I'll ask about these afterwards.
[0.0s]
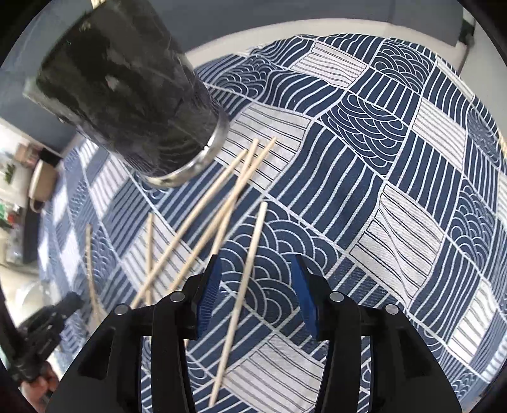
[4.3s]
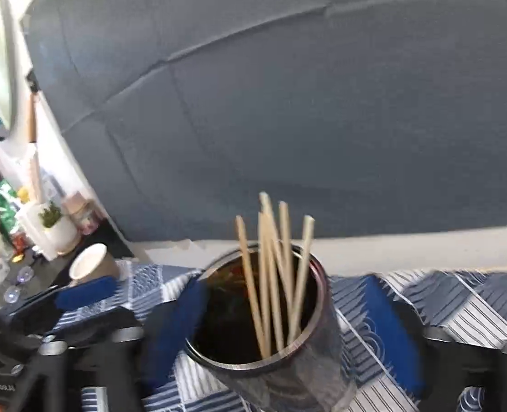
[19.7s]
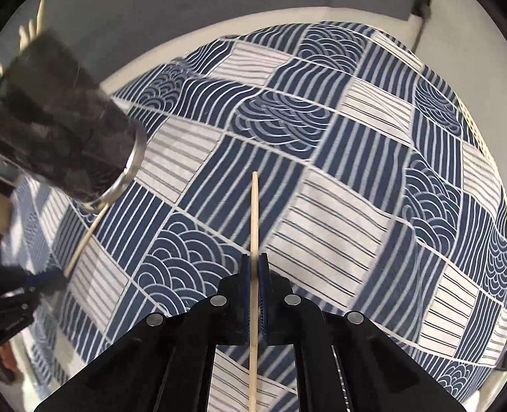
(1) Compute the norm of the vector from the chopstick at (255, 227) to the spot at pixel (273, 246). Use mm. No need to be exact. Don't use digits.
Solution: Eighteen millimetres.
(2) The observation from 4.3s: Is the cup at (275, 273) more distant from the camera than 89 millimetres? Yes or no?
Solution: Yes.
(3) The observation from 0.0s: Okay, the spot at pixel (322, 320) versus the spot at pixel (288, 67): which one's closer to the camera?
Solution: The spot at pixel (322, 320).
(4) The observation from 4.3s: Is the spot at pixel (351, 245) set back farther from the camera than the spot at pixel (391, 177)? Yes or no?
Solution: Yes.
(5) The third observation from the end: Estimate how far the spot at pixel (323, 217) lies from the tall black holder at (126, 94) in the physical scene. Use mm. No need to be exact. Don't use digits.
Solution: One hundred fifty-three millimetres.
